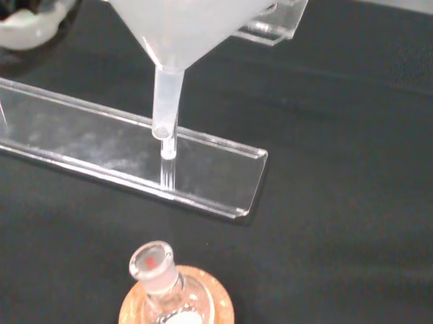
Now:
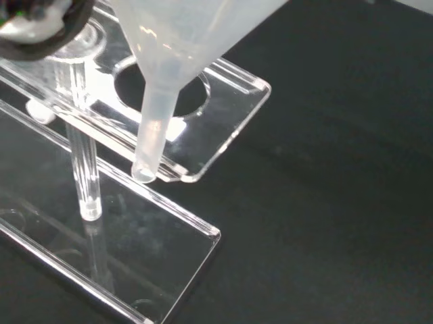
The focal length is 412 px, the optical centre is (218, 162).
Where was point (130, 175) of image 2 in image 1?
[183, 130]
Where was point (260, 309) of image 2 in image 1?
[313, 194]
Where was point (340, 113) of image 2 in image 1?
[321, 71]
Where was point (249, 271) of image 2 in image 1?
[296, 174]
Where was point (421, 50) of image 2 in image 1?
[364, 25]
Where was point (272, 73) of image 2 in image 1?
[260, 53]
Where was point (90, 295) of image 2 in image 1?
[188, 204]
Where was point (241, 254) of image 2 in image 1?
[285, 165]
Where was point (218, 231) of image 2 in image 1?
[264, 152]
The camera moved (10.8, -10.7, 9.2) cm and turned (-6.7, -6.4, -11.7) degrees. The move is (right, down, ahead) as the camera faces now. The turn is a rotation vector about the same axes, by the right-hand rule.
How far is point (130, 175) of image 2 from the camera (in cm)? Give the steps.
Same point in image 1: (183, 130)
Lens distortion: small
With the camera's turn undone = (183, 130) rotated by (6.7, 6.4, 11.7) degrees = (241, 79)
Parallax in x = 241 - 130 = 111 px
Pixels from centre = 241 - 218 = 23 px
Depth = (focal length × move right - pixels from centre × move ahead) / parallax = (412 × 10.8 - 23 × 9.2) / 111 = (4449.6 - 211.6) / 111 = 4238 / 111 = 38.2 cm
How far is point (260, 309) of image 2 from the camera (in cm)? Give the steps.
Same point in image 1: (313, 194)
Lens distortion: small
With the camera's turn undone = (313, 194) rotated by (6.7, 6.4, 11.7) degrees = (358, 170)
Parallax in y = 170 - 309 = -139 px
Pixels from centre = 170 - 162 = 8 px
Depth = (focal length × move down - pixels from centre × move ahead) / parallax = (412 × (-10.7) - 8 × 9.2) / (-139) = (-4408.4 - 73.6) / (-139) = -4482 / (-139) = 32.2 cm
